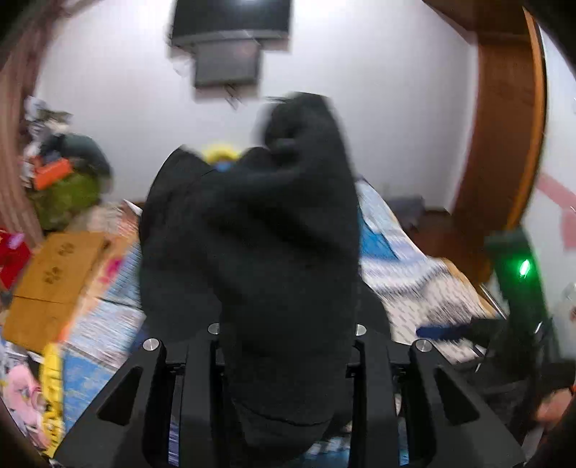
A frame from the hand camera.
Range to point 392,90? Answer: 1.183 m
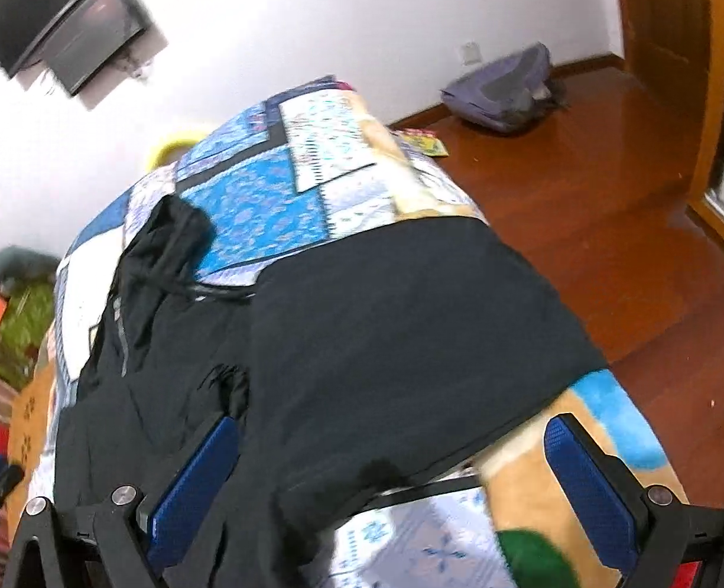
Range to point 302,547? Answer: 0.150 m
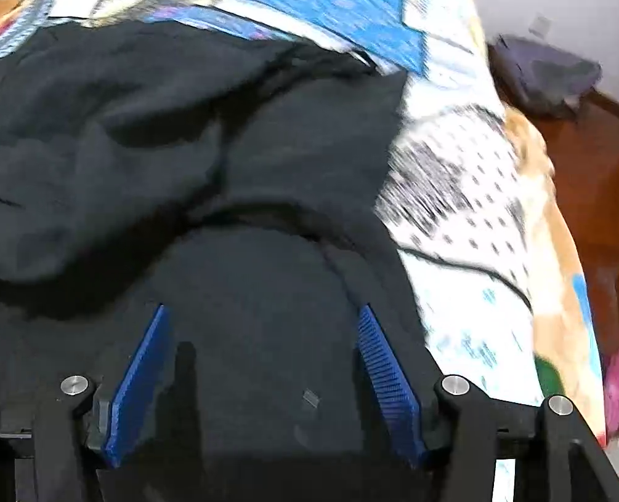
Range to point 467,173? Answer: 0.252 m
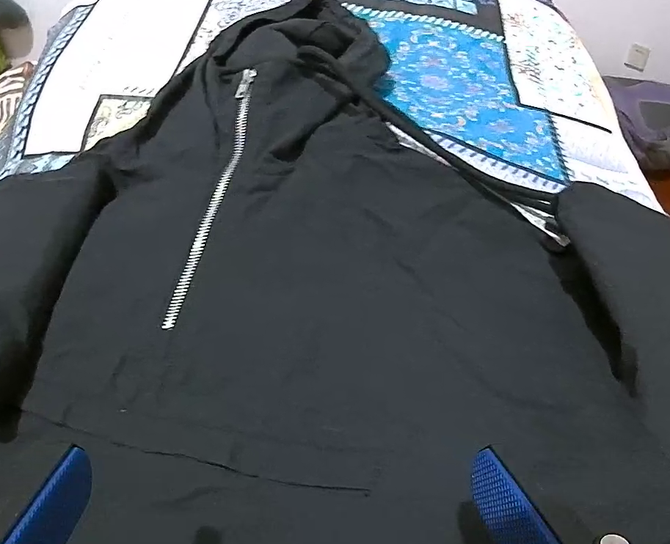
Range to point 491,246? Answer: 0.269 m
